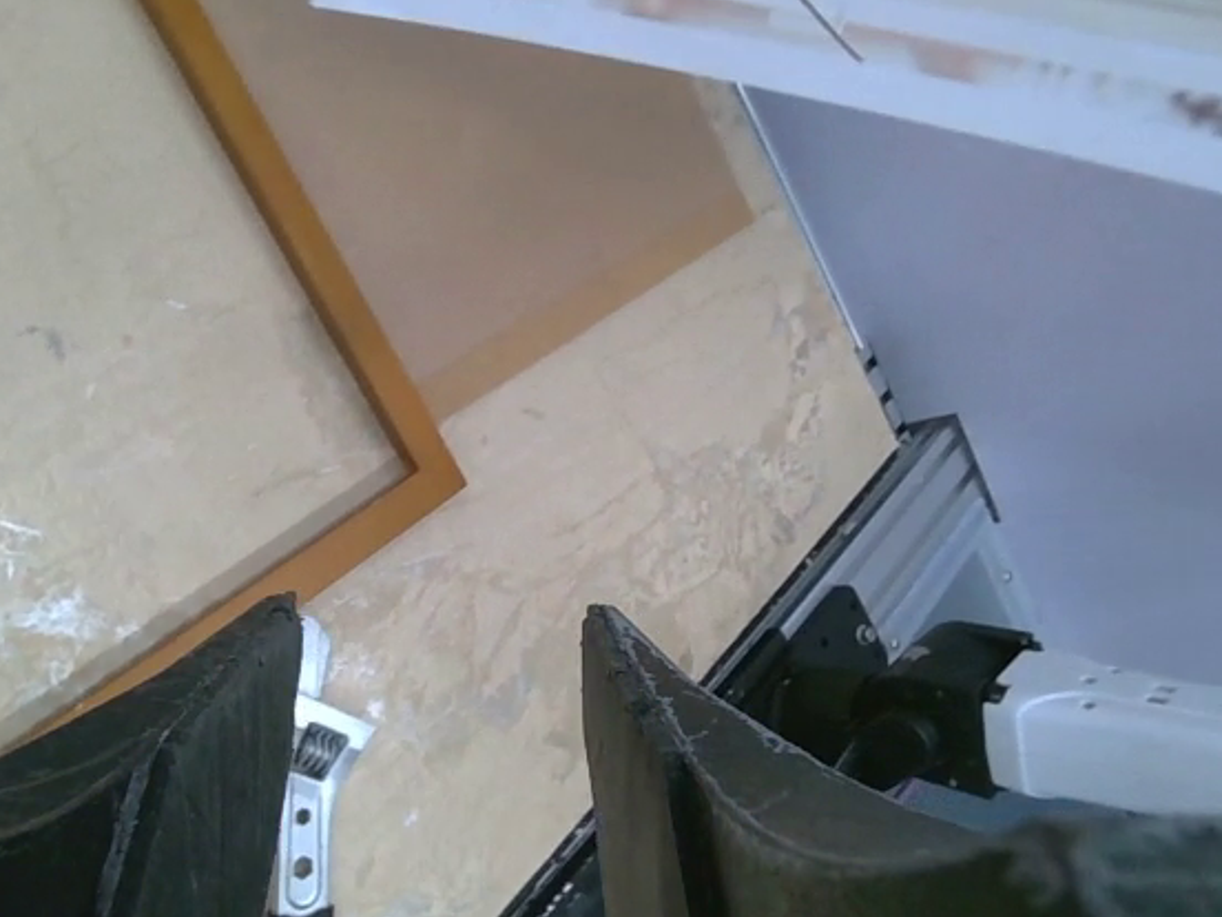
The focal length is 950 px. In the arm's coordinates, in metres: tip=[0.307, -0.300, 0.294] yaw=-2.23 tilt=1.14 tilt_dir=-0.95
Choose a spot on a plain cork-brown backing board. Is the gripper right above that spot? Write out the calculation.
Plain cork-brown backing board: pixel (514, 169)
Where the gripper would land: (88, 648)
Offset right in the image ≈ 0.194 m
Offset up in the image ≈ 0.262 m
Image right, in the arm's axes = (cos(yaw), sin(yaw)) = (cos(-2.23), sin(-2.23)) = (-0.612, -0.790)
Image up, in the arm's axes = (-sin(yaw), cos(yaw)) = (0.790, -0.612)
Move = offset right × image right + offset up × image up = 0.194 × (-0.612, -0.790) + 0.262 × (0.790, -0.612) = (0.088, -0.314) m
Target = tip + move = (0.307, -0.300) + (0.088, -0.314) = (0.395, -0.614) m
Distance to move = √(0.088² + (-0.314)²) = 0.326 m
Lined up (within 0.02 m)? 0.326 ≥ 0.02, so no
